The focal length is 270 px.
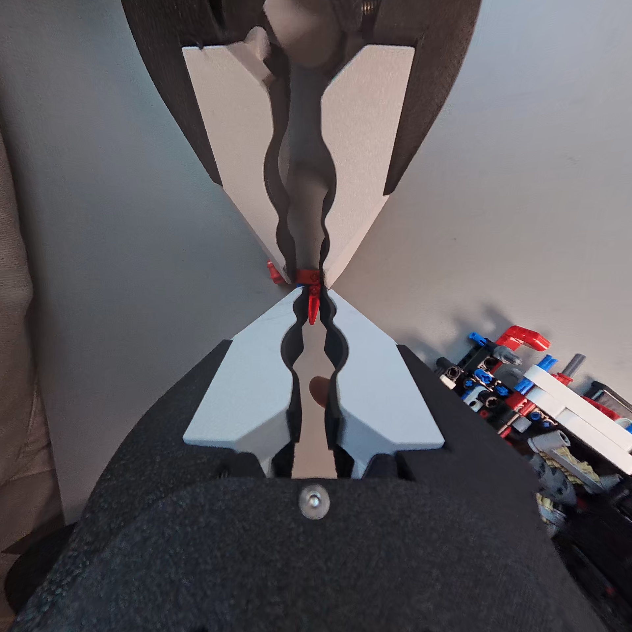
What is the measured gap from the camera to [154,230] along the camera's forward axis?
16.5 cm

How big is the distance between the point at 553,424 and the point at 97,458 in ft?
0.992

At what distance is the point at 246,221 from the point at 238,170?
22 mm

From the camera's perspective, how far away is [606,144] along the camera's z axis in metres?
0.141

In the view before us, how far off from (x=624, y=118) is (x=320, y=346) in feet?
0.666

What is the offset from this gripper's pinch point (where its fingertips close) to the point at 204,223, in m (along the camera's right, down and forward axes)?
(-0.068, -0.042, 0.009)

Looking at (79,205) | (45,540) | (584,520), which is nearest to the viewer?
(584,520)

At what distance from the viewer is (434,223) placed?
0.505ft

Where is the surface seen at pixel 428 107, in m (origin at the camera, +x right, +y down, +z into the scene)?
(0.034, -0.063, 0.080)

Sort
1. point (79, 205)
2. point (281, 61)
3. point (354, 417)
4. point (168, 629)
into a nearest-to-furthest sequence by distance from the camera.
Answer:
1. point (168, 629)
2. point (354, 417)
3. point (281, 61)
4. point (79, 205)

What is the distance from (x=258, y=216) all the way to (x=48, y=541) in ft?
0.990

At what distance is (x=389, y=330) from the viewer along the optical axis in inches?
6.60

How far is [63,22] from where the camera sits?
146 millimetres

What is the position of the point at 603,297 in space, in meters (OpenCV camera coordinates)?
(0.168, -0.011, 0.155)

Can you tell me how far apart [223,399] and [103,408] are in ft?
0.584

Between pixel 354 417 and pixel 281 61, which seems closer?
pixel 354 417

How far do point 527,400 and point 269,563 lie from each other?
154mm

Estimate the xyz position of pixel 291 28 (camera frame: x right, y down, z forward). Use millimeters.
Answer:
(-8, -95, 87)

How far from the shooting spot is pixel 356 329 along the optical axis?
0.102 m

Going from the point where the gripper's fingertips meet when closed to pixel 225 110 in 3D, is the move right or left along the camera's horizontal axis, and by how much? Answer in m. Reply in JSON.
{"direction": "left", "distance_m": 0.029}

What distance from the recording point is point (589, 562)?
0.122 metres

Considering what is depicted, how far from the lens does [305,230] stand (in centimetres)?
15.9

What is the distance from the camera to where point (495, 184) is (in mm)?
148

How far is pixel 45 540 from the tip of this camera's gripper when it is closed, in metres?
0.293

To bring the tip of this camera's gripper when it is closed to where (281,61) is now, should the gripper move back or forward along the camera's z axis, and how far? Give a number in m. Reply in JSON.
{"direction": "back", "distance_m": 0.055}

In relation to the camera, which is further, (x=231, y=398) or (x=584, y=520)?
(x=584, y=520)

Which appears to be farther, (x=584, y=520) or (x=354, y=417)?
(x=584, y=520)
